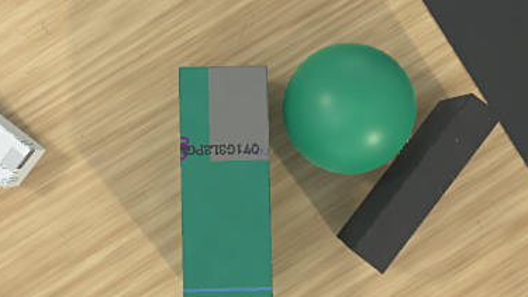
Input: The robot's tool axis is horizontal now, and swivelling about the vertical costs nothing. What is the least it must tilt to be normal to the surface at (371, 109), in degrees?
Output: 81 deg.
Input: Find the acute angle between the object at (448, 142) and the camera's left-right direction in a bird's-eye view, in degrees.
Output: 52 deg.
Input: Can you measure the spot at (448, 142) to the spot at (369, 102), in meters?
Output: 0.051 metres.
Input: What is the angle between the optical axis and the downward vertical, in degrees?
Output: 2 deg.
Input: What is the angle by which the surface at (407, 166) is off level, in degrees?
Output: 89 deg.
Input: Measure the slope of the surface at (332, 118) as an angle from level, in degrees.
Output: 25 deg.
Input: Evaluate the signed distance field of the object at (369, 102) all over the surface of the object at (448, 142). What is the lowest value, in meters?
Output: 0.009 metres.
